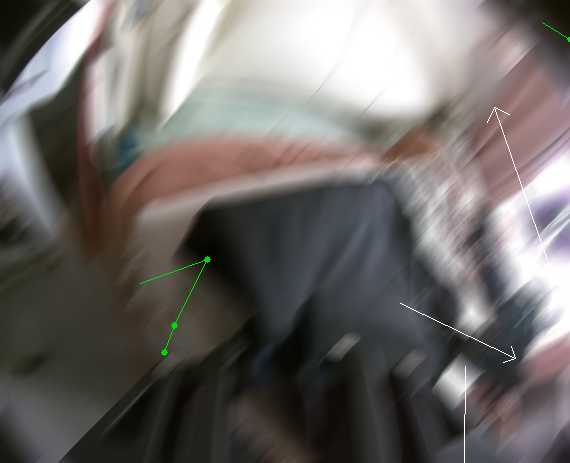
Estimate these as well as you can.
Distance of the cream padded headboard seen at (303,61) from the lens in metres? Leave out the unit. 0.278
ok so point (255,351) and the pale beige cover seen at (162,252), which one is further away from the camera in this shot pale beige cover seen at (162,252)
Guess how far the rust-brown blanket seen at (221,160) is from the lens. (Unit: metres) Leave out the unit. 0.240
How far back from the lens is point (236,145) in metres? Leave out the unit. 0.266
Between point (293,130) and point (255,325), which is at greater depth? point (293,130)
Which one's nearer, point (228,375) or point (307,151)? point (228,375)
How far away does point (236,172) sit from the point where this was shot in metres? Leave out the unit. 0.248
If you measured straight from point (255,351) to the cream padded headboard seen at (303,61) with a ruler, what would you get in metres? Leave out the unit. 0.417
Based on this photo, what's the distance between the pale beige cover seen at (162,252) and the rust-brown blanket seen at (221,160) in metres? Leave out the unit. 0.161
